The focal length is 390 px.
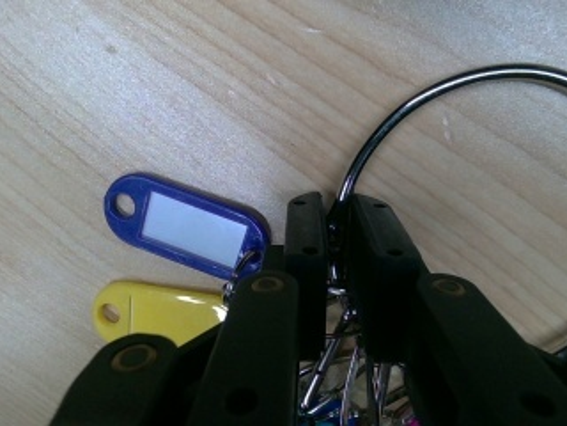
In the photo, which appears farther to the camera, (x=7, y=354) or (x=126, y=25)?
(x=7, y=354)

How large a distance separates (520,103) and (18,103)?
0.430ft

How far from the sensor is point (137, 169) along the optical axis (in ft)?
0.359

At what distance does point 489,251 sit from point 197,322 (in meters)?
0.085

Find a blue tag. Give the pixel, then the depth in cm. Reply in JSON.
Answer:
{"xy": [188, 224], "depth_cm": 11.0}

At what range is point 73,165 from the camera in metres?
0.111

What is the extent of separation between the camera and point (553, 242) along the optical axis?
10.3 centimetres

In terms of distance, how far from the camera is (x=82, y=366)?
0.443 feet

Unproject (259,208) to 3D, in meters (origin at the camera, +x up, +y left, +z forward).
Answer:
(0.001, 0.007, 0.109)

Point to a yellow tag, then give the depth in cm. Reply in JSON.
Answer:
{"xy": [153, 315], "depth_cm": 12.0}

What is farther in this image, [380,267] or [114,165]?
[114,165]

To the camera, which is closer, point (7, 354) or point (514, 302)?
point (514, 302)

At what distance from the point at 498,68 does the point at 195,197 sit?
0.084 meters

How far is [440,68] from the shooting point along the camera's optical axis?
9.2 cm

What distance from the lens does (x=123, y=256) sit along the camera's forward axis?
119mm

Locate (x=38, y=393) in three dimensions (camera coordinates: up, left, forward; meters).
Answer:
(-0.064, 0.087, 0.141)

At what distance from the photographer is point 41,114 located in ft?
0.352

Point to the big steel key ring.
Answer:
(551, 203)

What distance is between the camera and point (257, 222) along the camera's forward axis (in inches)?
4.26

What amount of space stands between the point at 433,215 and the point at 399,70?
0.130ft
